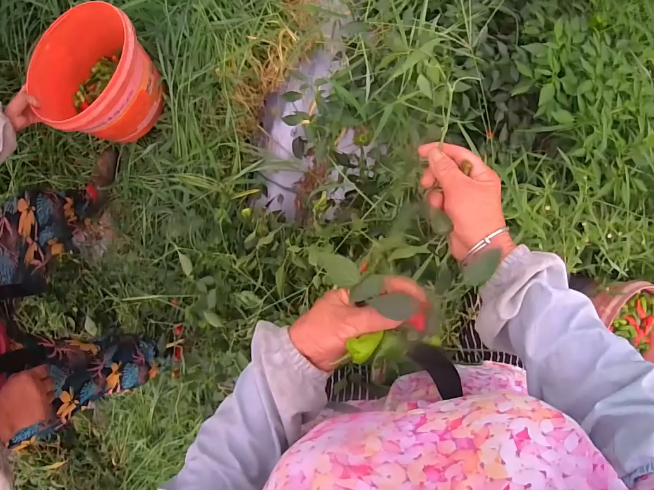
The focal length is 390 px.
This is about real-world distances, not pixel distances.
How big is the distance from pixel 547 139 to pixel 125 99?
1.072 m

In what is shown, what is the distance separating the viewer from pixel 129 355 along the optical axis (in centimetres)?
91.4

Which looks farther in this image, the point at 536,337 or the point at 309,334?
the point at 309,334

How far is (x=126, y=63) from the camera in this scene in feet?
2.293

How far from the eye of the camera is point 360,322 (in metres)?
0.339

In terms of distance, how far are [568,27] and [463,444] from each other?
83.6 centimetres

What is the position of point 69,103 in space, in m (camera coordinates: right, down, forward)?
(-0.753, -0.380, 0.868)

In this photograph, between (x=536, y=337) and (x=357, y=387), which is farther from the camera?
(x=357, y=387)

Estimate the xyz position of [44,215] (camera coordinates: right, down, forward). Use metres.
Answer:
(-0.724, -0.065, 0.783)

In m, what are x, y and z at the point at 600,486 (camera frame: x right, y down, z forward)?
(0.151, 0.146, 0.150)

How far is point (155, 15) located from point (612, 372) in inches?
50.20

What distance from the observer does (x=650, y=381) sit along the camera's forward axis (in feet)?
0.668

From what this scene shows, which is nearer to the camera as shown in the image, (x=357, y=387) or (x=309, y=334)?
(x=309, y=334)

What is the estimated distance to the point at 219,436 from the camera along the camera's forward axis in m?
0.316

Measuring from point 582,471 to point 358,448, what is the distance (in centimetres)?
14.9

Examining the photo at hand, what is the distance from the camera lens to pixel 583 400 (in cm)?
24.9

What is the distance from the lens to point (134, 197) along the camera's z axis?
1144 millimetres

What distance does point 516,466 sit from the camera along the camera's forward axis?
0.599 feet

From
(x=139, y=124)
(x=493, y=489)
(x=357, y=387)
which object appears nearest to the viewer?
(x=493, y=489)

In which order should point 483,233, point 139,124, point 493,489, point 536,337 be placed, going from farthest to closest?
point 139,124 → point 483,233 → point 536,337 → point 493,489

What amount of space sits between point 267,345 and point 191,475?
147 millimetres

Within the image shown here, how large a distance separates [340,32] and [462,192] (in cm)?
89.8

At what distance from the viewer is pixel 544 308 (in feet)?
0.918
